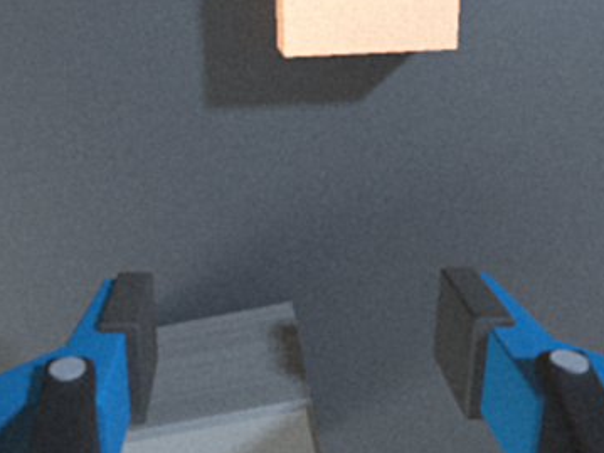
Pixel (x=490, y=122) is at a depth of 0.160 m.
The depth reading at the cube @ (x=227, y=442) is 0.132 m.
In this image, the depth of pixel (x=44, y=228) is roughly 0.157 m.
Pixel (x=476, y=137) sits 0.161 m from the camera.
